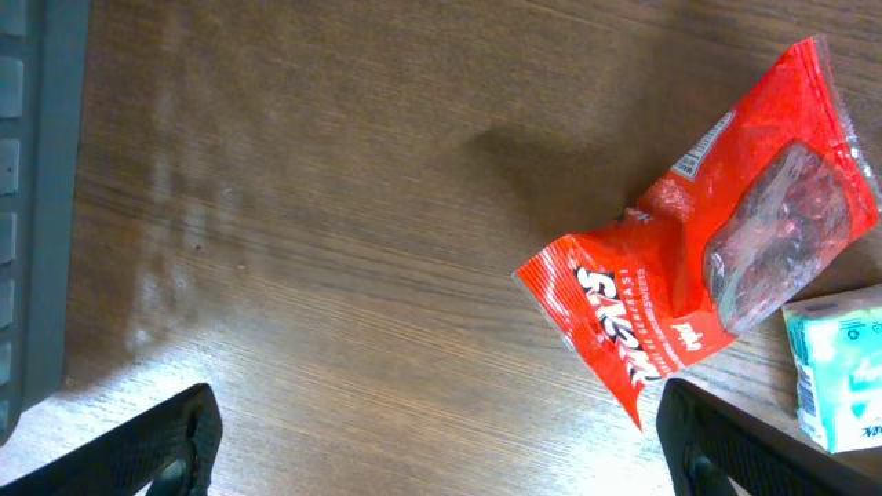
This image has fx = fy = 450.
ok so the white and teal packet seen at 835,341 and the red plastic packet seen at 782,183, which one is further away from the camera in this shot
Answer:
the white and teal packet
